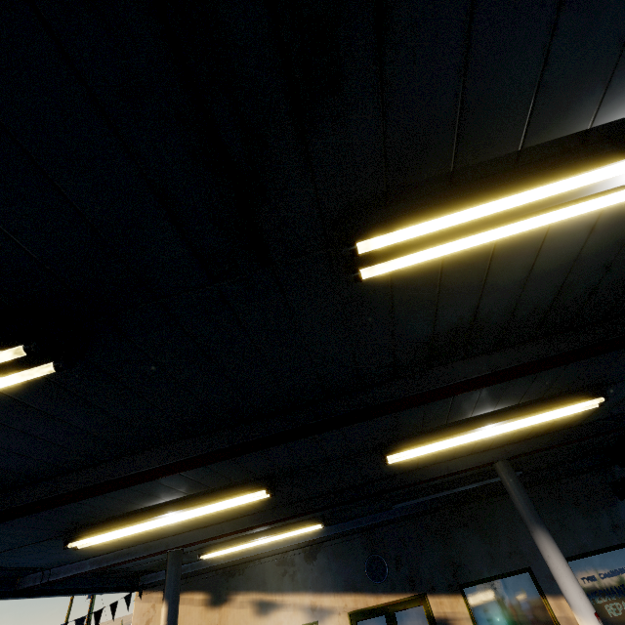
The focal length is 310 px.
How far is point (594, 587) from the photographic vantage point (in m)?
6.96

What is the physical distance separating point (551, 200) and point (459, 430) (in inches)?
134

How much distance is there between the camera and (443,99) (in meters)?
1.26

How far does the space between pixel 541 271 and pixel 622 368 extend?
301 centimetres

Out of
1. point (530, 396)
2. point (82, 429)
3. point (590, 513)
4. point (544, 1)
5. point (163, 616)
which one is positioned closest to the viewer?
point (544, 1)

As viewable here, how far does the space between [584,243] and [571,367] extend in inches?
86.6

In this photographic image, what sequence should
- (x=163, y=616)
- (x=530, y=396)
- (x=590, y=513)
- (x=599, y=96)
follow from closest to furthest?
(x=599, y=96), (x=530, y=396), (x=163, y=616), (x=590, y=513)

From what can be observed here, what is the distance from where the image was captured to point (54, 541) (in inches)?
187

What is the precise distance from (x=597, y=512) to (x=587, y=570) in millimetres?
1342

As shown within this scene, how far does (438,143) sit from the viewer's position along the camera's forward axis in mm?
1391

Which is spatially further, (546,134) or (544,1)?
(546,134)

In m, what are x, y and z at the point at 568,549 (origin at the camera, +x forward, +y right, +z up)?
(7.39, 6.07, -5.60)

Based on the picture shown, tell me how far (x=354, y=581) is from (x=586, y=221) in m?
9.48

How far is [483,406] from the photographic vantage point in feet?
13.0

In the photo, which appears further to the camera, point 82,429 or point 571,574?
point 571,574

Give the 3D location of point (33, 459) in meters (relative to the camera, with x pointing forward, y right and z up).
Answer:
(2.79, -2.48, -1.31)

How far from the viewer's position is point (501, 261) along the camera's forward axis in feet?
6.68

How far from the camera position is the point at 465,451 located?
5441 millimetres

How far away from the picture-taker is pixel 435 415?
3871 mm

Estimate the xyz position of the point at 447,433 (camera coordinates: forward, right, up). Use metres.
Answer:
(4.16, 1.80, -1.61)

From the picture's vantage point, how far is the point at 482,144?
1433mm

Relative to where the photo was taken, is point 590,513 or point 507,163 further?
point 590,513

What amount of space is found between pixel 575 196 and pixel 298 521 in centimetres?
795
